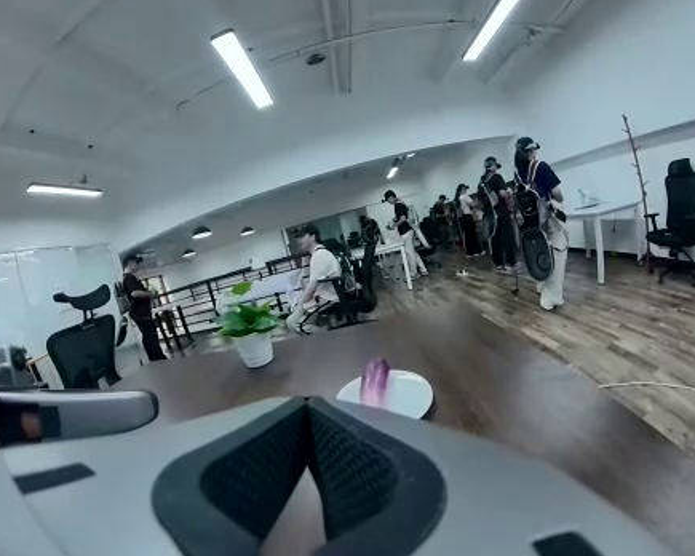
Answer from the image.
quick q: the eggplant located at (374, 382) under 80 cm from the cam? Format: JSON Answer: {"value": true}
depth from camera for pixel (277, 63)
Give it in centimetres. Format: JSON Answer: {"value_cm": 265}
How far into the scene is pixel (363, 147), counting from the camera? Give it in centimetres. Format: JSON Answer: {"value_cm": 374}
